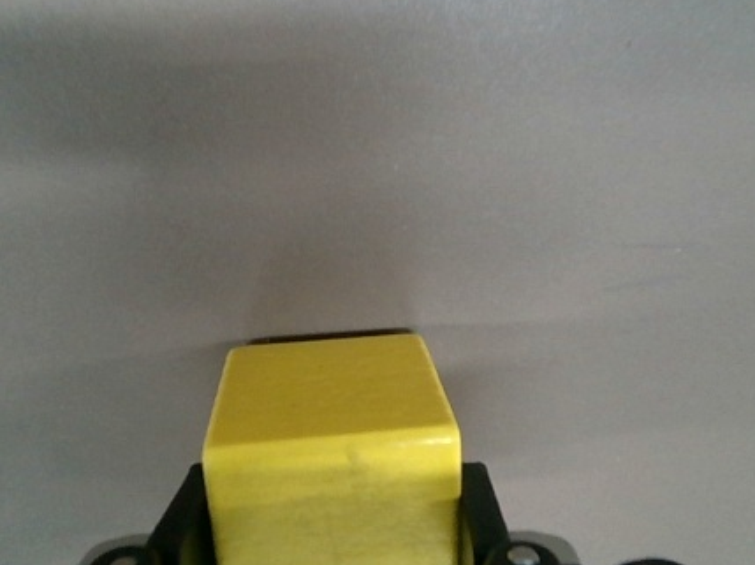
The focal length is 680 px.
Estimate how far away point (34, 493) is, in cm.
19.8
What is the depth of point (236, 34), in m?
0.161
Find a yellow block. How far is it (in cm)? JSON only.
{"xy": [331, 446], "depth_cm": 12.0}
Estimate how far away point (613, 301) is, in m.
0.194
